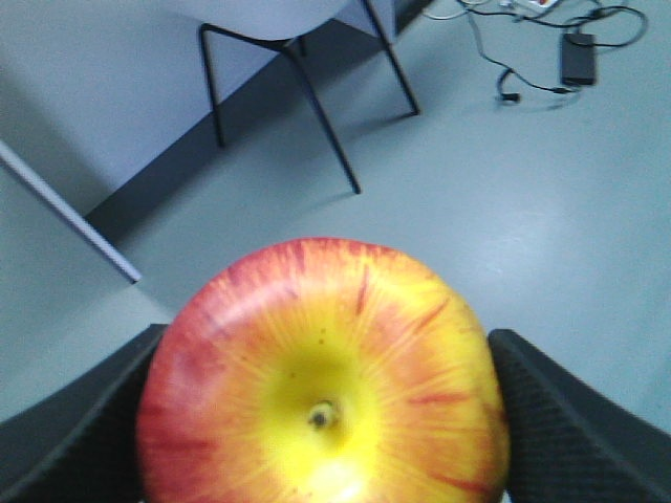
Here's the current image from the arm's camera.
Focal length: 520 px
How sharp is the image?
It is somewhat soft and low in detail, though the main shapes are clear.

The point at <656, 101> vs the red apple located at <323, 378>: how much deeper into the scene is the first?
~4.7 ft

Please report the distance between the lens and the point at <33, 250>.
~5.1 ft

If I'm looking through this camera, how far away is the point at <41, 193>?
~3.6 ft

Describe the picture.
A round red-and-yellow fruit fills the lower part of the view between dark gripper parts, with a pale floor, thin dark furniture legs and some cables behind it.

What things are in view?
Apple, dark gripper parts, floor, furniture legs, black cables and a small black box

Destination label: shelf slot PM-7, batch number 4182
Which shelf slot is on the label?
PM-7

